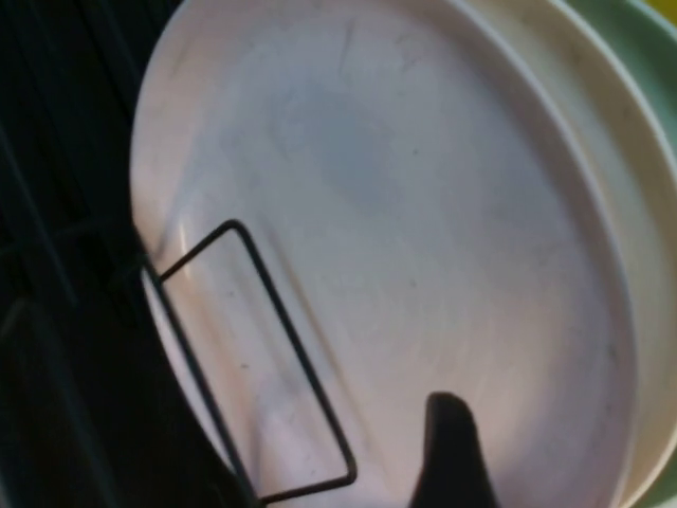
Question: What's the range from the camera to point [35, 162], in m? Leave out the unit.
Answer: 0.254

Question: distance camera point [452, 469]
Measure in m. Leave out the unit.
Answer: 0.086

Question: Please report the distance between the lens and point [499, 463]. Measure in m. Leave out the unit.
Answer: 0.168

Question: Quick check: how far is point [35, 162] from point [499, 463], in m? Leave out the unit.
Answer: 0.203

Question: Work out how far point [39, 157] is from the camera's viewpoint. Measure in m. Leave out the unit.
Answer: 0.255

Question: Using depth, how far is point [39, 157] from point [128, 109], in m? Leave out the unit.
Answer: 0.043

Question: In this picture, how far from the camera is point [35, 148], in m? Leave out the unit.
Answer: 0.255

